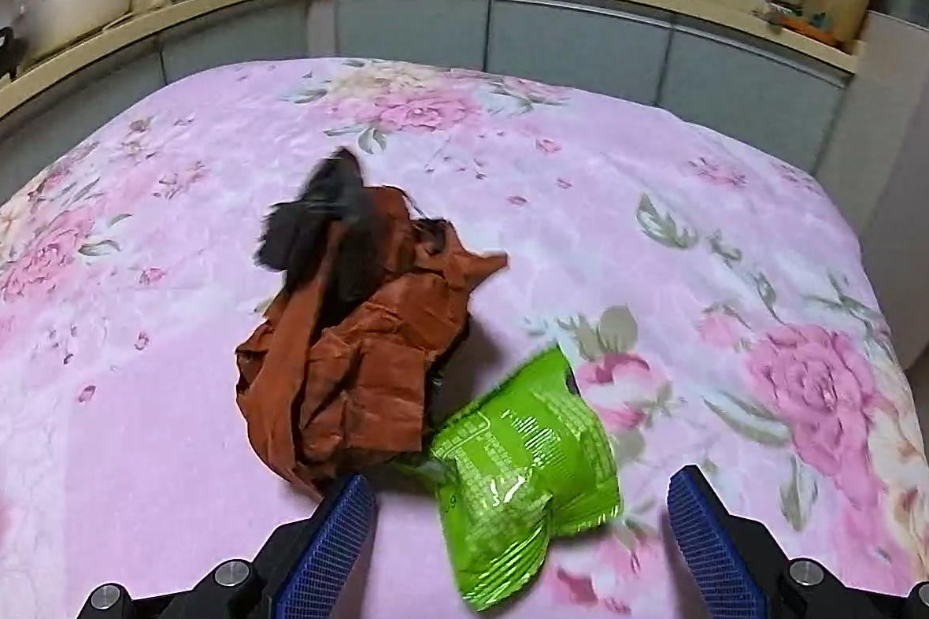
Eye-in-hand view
[request] What's the crinkled green snack wrapper's width?
[reply] 4.6 centimeters
[request] Where along the depth axis is the crinkled green snack wrapper, counting from the camera?
[reply] 10.8 centimeters
